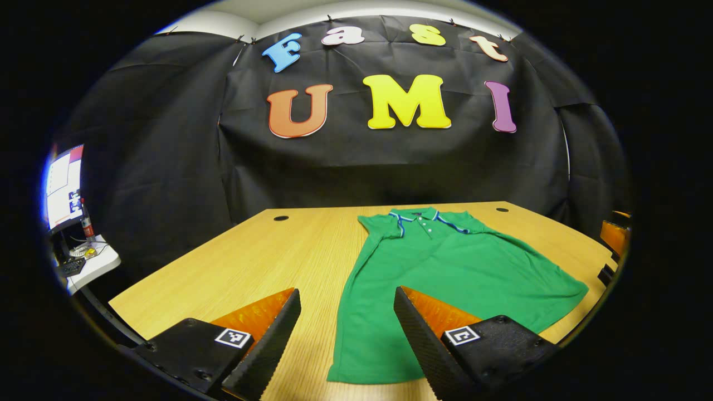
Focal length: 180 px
How far away from the viewer does the spot at pixel (405,298) sit, in meters? Return JSON.

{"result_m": 0.113}

How far is the spot at pixel (294,84) from me, looking through this camera, in meters? Return JSON.

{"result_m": 0.594}

Determine whether the spot at pixel (203,228) is located at a distance greater than 0.23 m from the camera. Return JSON.

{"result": true}

Give the 3D distance separating the spot at pixel (374,112) and the spot at pixel (203,228). Report lengths in meters. Return JSON.

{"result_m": 0.881}

how far between the spot at pixel (332,324) and the spot at pixel (294,84)
Report lengths in meters. Return JSON.

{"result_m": 0.917}

Where along the depth axis is the spot at pixel (233,138), counting from the camera, in meters? Return JSON.

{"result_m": 0.630}

What depth would a depth sensor at the camera report for the spot at pixel (374,112), in meters? Return JSON.

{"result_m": 0.598}

